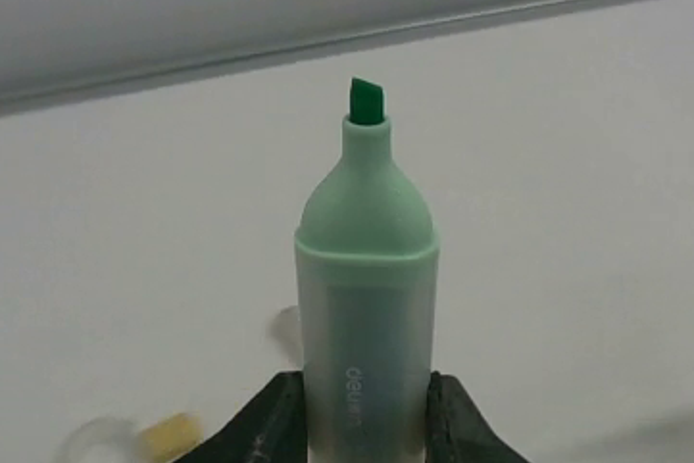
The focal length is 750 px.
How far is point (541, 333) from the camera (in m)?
0.499
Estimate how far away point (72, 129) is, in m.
0.628
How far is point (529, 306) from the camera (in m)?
0.511
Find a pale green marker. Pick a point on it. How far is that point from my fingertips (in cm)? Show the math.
Where the fingertips would meet: at (364, 390), depth ≈ 14.9 cm
Pale green marker: at (364, 239), depth ≈ 11.5 cm
Ahead = object depth - fingertip depth = 11.5 - 14.9 = -3.4 cm
Right of the fingertips ≈ 0.1 cm
Down from the fingertips ≈ -2.7 cm
Straight-line distance = √(ahead² + right² + down²) = √((-3.4)² + 0.1² + (-2.7)²) = 4.3 cm
